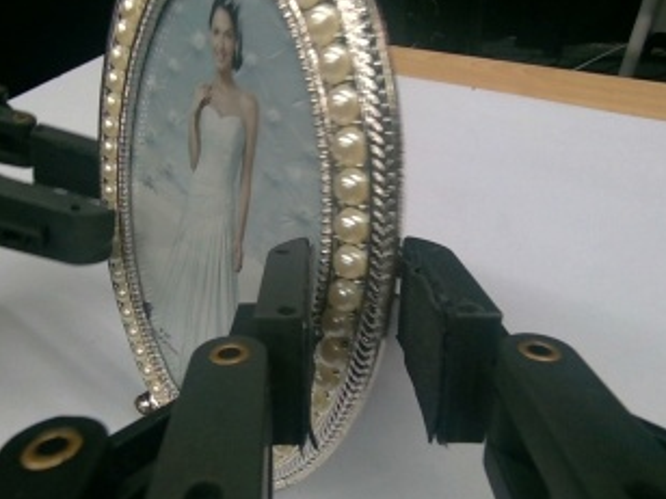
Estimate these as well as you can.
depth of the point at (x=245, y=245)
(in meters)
0.128 m
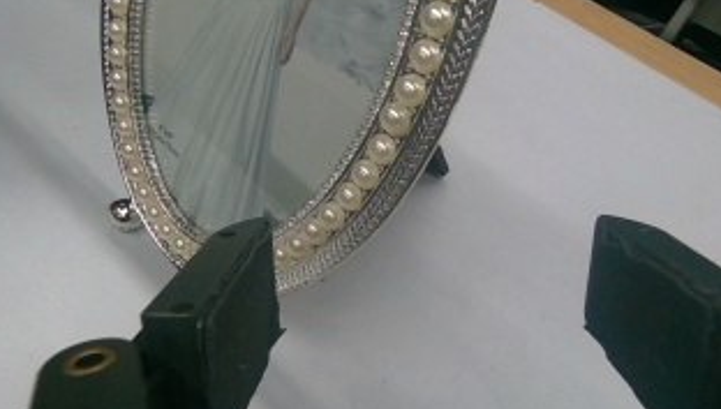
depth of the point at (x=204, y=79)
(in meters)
0.156 m
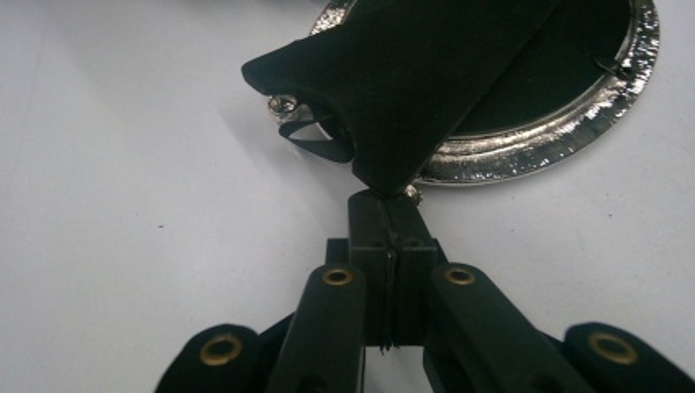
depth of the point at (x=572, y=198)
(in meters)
0.122 m
